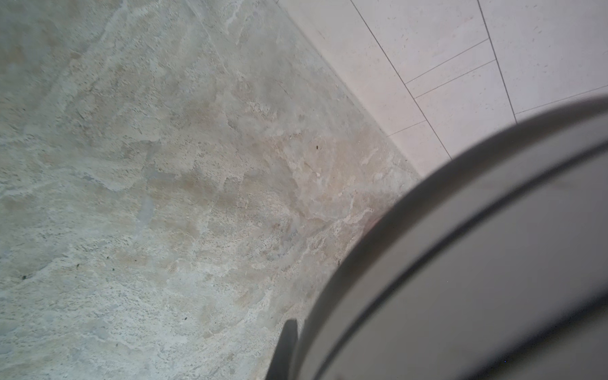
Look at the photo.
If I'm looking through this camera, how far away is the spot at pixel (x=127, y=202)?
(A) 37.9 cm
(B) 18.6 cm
B
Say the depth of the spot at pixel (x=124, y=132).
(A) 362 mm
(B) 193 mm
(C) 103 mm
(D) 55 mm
B
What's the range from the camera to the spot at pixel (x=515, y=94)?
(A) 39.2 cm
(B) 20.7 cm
A
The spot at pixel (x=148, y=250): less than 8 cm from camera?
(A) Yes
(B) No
B
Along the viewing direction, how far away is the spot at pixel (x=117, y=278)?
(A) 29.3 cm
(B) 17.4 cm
B
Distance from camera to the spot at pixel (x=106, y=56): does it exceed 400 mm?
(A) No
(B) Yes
A
